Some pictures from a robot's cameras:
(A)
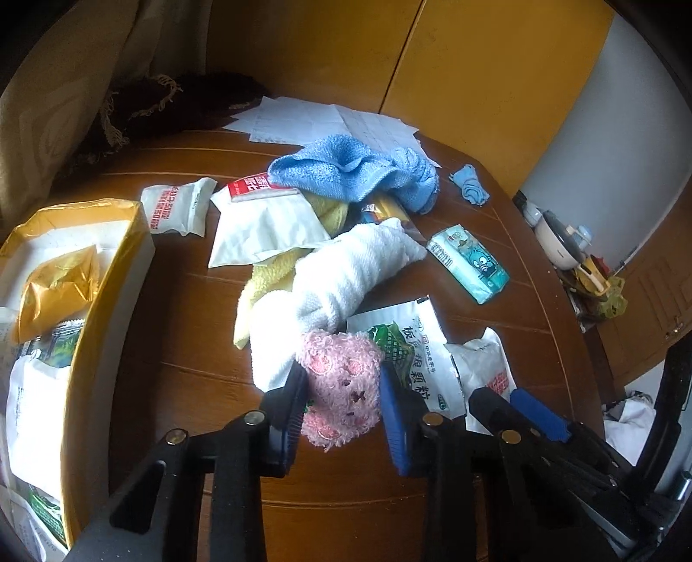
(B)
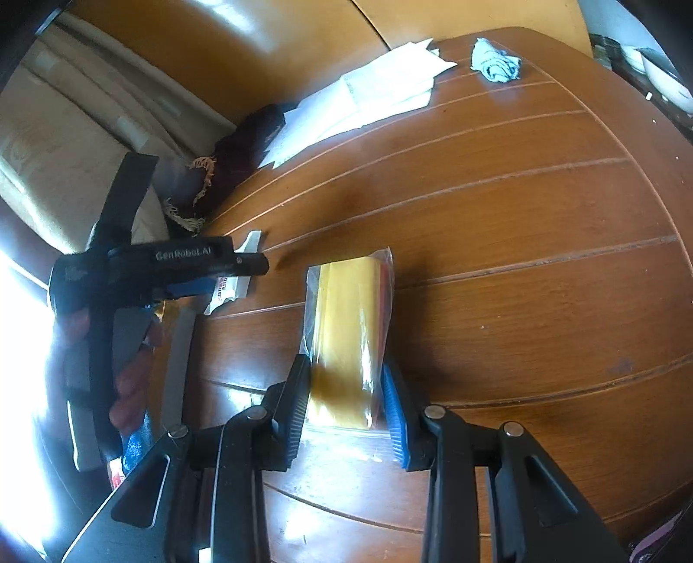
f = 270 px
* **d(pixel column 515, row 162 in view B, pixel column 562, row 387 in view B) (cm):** 14
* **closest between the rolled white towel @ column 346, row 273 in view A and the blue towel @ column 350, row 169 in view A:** rolled white towel
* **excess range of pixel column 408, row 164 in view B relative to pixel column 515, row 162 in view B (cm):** 5
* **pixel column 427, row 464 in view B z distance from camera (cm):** 6
